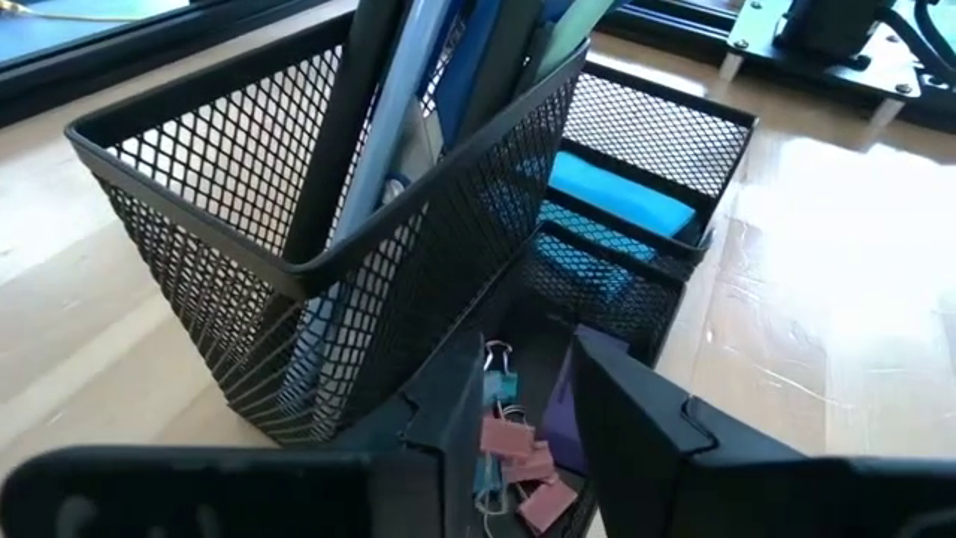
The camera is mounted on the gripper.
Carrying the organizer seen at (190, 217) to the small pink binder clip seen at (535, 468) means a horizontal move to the right in the frame.
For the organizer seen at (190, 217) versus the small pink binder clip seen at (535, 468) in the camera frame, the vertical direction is up.
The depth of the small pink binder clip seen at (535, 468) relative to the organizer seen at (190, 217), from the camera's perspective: farther.
